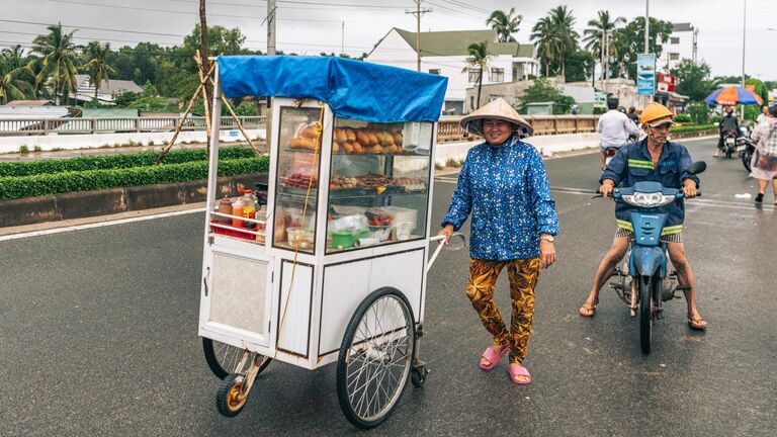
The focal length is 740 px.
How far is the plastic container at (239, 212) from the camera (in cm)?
425.4
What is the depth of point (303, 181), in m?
3.939
